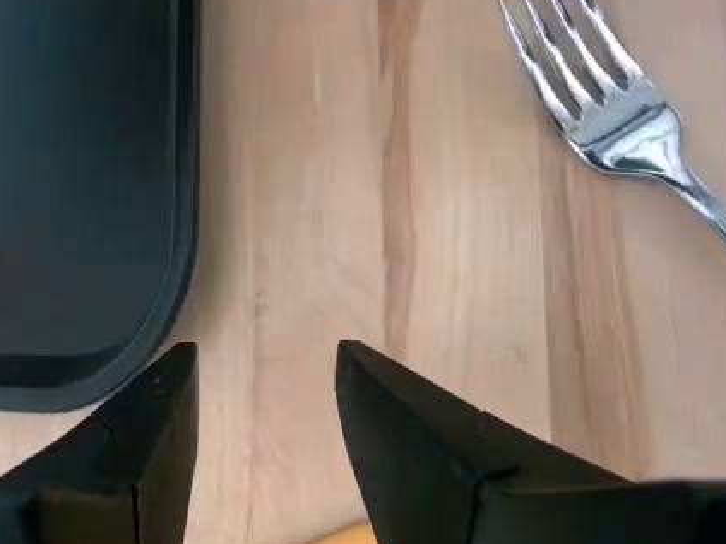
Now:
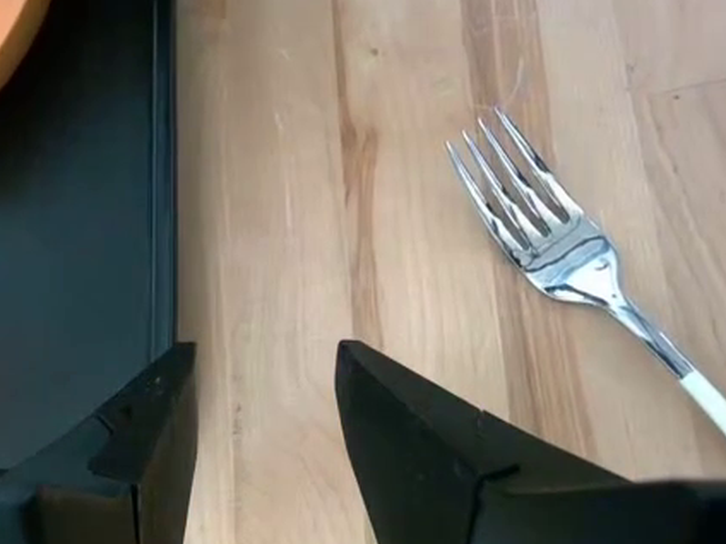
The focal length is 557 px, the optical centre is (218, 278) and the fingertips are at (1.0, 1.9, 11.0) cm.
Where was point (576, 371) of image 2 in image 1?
[621, 251]
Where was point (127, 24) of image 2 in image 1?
out of view
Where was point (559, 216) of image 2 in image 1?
[616, 81]
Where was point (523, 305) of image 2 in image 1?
[568, 180]
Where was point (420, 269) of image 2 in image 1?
[458, 145]
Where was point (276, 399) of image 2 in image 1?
[300, 283]
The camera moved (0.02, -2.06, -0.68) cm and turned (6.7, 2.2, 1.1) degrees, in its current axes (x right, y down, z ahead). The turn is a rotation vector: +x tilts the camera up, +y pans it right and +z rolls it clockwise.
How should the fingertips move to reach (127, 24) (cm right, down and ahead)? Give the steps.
In image 1: out of view, so can't triangulate
Estimated depth ≈ 27.1 cm
Right of the camera ≈ -4.5 cm
Down from the camera ≈ -12.5 cm
From the fingertips = (right, down, depth) - fingertips = (-4.5, -12.5, 27.1) - (1.0, 1.9, 11.0) = (-5.5, -14.4, 16.1) cm
Would the fingertips close on that exact spot? no
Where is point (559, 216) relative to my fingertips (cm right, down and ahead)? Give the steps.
In image 1: (616, 81)
Lens distortion: small
Without the rotation = (616, 81) rotated by (-6.7, -2.2, -1.1) degrees = (569, 149)
Disparity in y = 149 - 216 = -67 px
Pixels from centre = 149 - 278 = -129 px
Depth = (focal length × move down - pixels from centre × move ahead) / disparity = (557 × (-2.06) - (-129) × (-0.68)) / (-67) = (-1147.42 - 87.72) / (-67) = -1235.14 / (-67) = 18.4 cm
Right of the camera = (x - centre x) × depth / focal length = (559 - 218) × 18.4 / 557 = 11.3 cm
Down from the camera = (y - centre y) × depth / focal length = (216 - 278) × 18.4 / 557 = -2.0 cm
From the fingertips = (right, down, depth) - fingertips = (11.3, -2.0, 18.4) - (1.0, 1.9, 11.0) = (10.3, -3.9, 7.4) cm
Would the fingertips close on that exact spot? no
